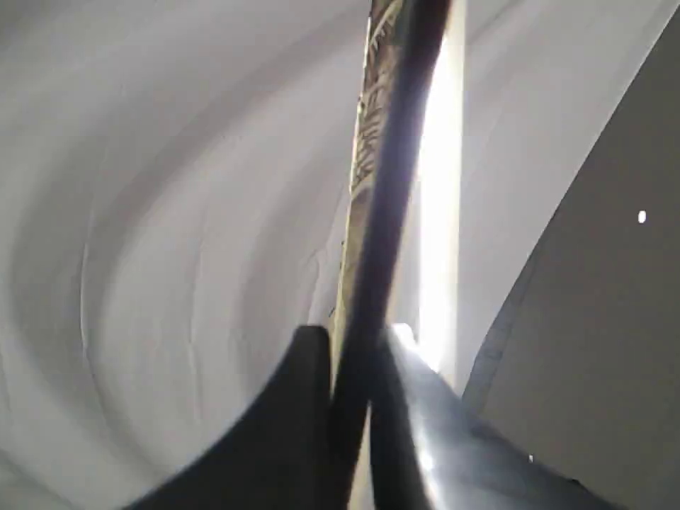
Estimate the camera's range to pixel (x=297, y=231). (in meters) 1.446 m.
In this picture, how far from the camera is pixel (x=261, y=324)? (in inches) 62.4 in.
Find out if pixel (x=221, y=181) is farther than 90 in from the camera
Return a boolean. False
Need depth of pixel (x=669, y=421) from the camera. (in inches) 140.4 in.
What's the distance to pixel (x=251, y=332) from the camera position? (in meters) 1.600 m.
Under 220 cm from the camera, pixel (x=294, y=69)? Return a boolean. True
